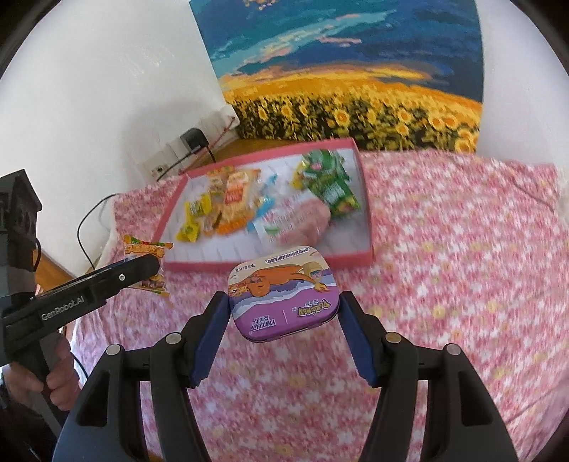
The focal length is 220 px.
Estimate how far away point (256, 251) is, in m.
0.245
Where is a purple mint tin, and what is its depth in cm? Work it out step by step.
Location: (281, 294)
Edges: (231, 309), (333, 277)
Apparent size = sqrt((333 - 231)^2 + (309 - 277)^2) = 107 px
Physical size ≈ 5.8 cm
Depth = focal length * physical size / apparent size = 220 * 5.8 / 107 = 11.9 cm
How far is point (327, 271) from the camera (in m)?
0.117
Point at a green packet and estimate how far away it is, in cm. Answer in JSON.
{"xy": [333, 189], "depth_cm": 21.0}
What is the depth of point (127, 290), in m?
0.266
